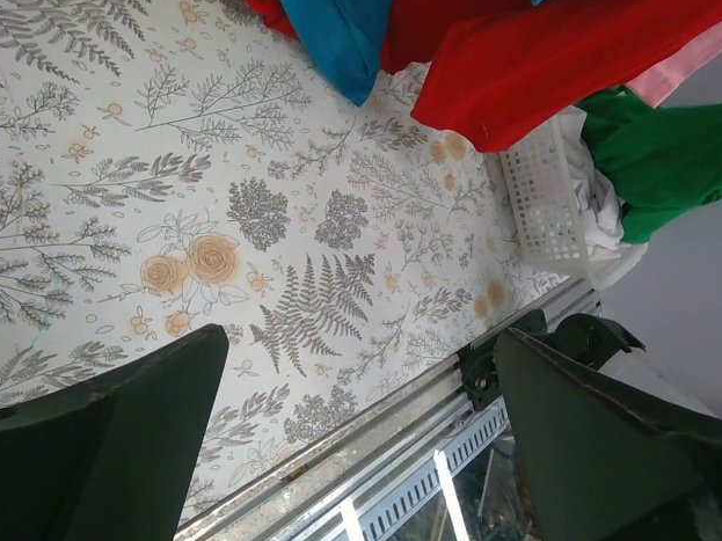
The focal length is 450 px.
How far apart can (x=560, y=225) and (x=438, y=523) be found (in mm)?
391

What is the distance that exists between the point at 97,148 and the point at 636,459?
1.171ft

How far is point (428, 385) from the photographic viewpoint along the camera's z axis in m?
0.507

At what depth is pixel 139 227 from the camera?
0.330 metres

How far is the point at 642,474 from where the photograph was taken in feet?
0.229

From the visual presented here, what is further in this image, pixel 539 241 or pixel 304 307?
pixel 539 241

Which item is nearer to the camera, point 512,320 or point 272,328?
point 272,328

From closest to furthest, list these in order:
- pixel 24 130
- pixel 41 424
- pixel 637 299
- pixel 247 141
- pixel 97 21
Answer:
pixel 41 424
pixel 24 130
pixel 97 21
pixel 247 141
pixel 637 299

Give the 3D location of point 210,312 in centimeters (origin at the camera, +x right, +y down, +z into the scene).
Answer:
(-11.9, 3.3, 35.7)

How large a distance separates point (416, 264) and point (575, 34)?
26.7 cm

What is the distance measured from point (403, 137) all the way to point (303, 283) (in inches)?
8.75

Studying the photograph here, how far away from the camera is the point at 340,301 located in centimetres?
43.9

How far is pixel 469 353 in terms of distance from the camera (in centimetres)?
54.9

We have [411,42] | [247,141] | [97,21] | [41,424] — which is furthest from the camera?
[411,42]

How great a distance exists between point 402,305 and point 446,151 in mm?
213

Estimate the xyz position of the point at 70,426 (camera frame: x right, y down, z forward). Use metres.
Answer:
(-0.047, 0.025, 0.072)

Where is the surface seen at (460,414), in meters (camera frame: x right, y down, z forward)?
(0.120, 0.173, 0.536)

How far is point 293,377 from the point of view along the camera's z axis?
1.307 feet

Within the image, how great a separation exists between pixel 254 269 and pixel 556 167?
0.394 meters

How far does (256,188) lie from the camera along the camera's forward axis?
1.294ft

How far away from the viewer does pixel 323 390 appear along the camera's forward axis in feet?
1.367

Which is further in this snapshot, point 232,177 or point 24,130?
point 232,177

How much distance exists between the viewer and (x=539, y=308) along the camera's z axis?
678 millimetres
